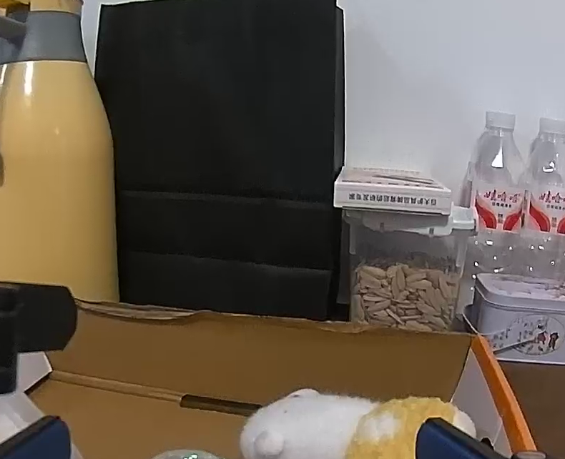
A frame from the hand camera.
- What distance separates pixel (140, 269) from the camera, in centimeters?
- The distance between the lens and pixel (140, 269) is 51.9cm.
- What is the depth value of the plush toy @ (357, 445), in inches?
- In camera coordinates, the plush toy @ (357, 445) has a depth of 8.5in.
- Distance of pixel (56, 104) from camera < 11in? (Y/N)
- N
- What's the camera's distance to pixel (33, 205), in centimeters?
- From the viewpoint of this photo, pixel (33, 205) is 38.0cm away.
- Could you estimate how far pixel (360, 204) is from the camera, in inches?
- Along the camera's viewing axis, pixel (360, 204) is 16.7in out.
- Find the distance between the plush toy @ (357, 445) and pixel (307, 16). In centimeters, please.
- Going straight from the plush toy @ (357, 445) to pixel (307, 16) covers 36.3cm.
